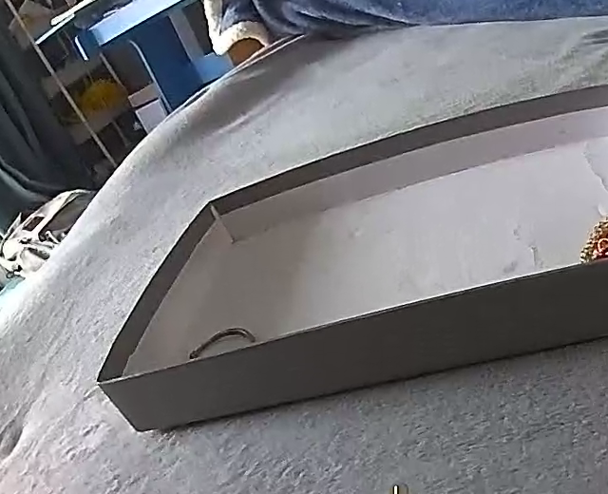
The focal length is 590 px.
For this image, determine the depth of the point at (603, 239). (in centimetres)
About 21.7cm

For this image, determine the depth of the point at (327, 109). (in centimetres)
About 64.5cm

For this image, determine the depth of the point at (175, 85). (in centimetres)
About 200.8cm

